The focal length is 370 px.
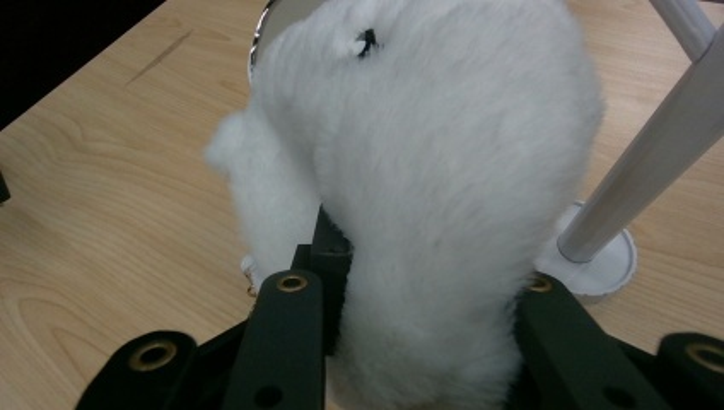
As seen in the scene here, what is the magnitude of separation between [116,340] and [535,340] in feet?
0.814

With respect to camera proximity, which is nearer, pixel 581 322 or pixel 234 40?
pixel 581 322

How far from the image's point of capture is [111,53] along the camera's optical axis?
0.384 meters

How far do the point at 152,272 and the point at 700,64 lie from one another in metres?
0.287

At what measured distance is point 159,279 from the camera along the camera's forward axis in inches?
9.54

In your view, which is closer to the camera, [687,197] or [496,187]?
[496,187]

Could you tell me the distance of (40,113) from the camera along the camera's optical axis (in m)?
0.348

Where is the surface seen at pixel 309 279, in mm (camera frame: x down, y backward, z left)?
(15, -76, 10)

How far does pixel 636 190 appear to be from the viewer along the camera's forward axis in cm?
14.6

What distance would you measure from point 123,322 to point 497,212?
0.250 meters

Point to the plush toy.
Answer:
(427,171)

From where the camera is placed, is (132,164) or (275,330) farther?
(132,164)

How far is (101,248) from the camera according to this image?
0.260 m

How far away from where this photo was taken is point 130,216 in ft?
0.893

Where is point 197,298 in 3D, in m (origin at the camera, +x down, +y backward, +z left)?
(0.058, -0.232, 0.102)

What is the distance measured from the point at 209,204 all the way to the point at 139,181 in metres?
0.068

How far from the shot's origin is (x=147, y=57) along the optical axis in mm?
373

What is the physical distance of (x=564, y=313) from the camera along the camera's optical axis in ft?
0.223
